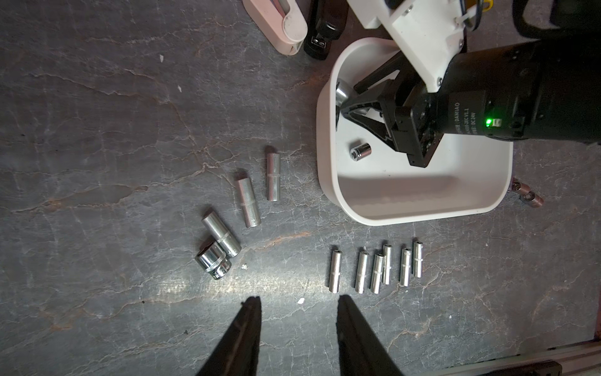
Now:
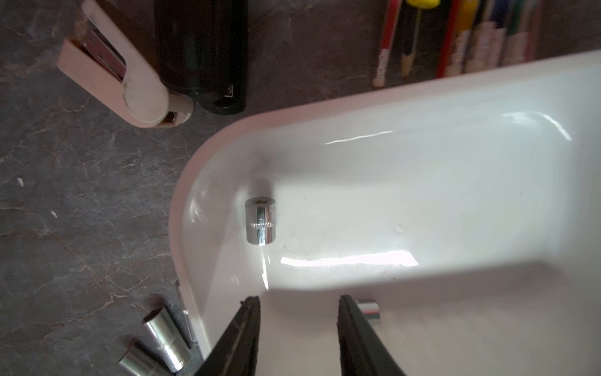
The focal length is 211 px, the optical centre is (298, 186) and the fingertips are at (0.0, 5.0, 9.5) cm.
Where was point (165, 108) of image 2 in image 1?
[304, 36]
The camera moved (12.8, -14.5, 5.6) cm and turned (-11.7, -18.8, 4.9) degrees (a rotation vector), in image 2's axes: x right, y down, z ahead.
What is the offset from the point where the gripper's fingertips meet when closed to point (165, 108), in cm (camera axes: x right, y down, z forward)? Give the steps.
Match in image 1: (304, 36)
Lens distortion: small
Without the rotation = (304, 36) rotated by (11.7, 18.8, -4.9) degrees = (367, -58)
Parallax in x = 367 − 165 = 202 px
Pixels from centre = 367 − 298 = 69 px
Depth = (focal length × move right − pixels from centre × move ahead) / parallax = (211 × 12.8 − 69 × 5.6) / 202 = (2700.8 − 386.4) / 202 = 2314.4 / 202 = 11.5 cm
Right of the camera ≈ -7.3 cm
Down from the camera ≈ -4.0 cm
Offset = (right, down, depth) − fingertips = (-7.3, -4.0, 11.5) − (0.0, 5.0, 9.5) = (-7.3, -9.0, 2.0) cm
Is that point where the fingertips would close? no
